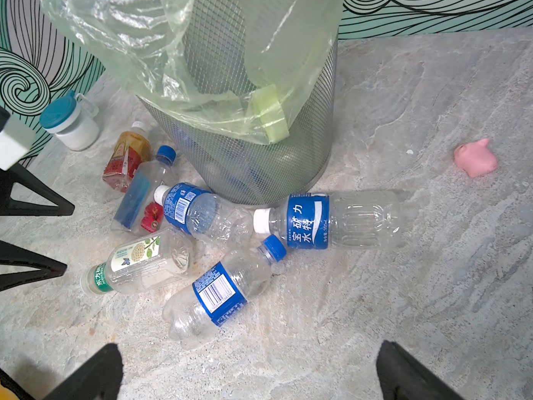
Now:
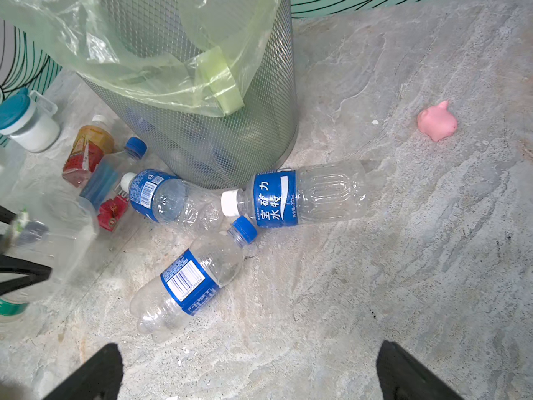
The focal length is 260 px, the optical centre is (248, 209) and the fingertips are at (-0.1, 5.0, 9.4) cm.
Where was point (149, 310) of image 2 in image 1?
[181, 317]
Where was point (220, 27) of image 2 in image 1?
[277, 67]
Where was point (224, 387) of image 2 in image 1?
out of view
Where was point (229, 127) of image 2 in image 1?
[268, 150]
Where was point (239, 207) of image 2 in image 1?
[270, 226]
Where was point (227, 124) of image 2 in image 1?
[267, 148]
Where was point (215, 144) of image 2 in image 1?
[252, 163]
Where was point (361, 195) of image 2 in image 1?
[394, 227]
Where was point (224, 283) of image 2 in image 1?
[251, 299]
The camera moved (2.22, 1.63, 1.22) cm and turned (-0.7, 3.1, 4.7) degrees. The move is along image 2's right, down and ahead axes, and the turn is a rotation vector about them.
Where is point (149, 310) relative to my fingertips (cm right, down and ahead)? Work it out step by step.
Match in image 1: (181, 317)
Lens distortion: small
Corrected for the turn = (181, 317) rotated by (0.7, -3.1, -4.7) degrees = (175, 321)
Shift in x = 175 - 149 = 26 px
Pixels from centre = 175 - 248 = -73 px
Depth = (focal length × move right - pixels from centre × move ahead) / shift = (260 × 2.22 - (-73) × 1.22) / 26 = (577.2 - (-89.06)) / 26 = 666.26 / 26 = 25.6 cm
Right of the camera ≈ -9.8 cm
Down from the camera ≈ 9.4 cm
From the fingertips = (right, down, depth) - fingertips = (-9.8, 9.4, 25.6) - (-0.1, 5.0, 9.4) = (-9.7, 4.4, 16.2) cm
Between the fingers? no
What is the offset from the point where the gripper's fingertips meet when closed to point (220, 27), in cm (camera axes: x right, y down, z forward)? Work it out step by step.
Match in image 1: (277, 67)
Lens distortion: small
Corrected for the turn = (277, 67) rotated by (0.7, -3.1, -4.7) degrees = (251, 62)
Shift in y = 62 - 27 = 35 px
Pixels from centre = 62 - 209 = -147 px
Depth = (focal length × move down - pixels from centre × move ahead) / shift = (260 × 1.63 - (-147) × 1.22) / 35 = (423.8 - (-179.34)) / 35 = 603.14 / 35 = 17.2 cm
Right of the camera ≈ -1.9 cm
Down from the camera ≈ -11.3 cm
From the fingertips = (right, down, depth) - fingertips = (-1.9, -11.3, 17.2) - (-0.1, 5.0, 9.4) = (-1.8, -16.3, 7.8) cm
Between the fingers? no
